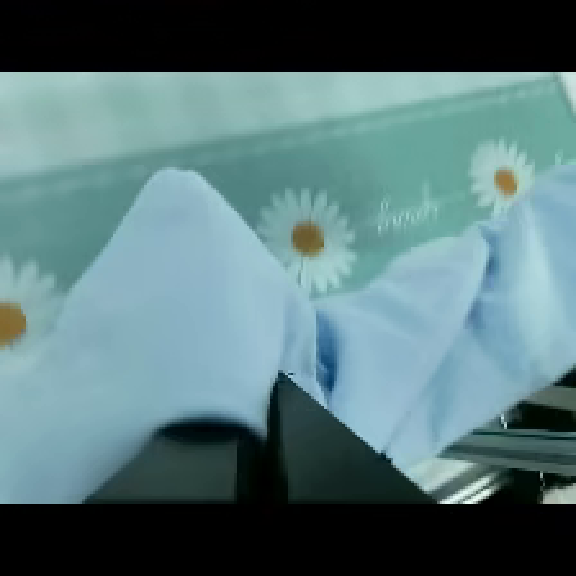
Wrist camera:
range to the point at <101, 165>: 586 millimetres
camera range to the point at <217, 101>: 655 millimetres
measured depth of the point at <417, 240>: 725 millimetres
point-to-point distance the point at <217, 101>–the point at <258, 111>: 47 millimetres
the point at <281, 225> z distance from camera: 652 millimetres
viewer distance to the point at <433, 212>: 746 millimetres
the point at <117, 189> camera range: 587 millimetres
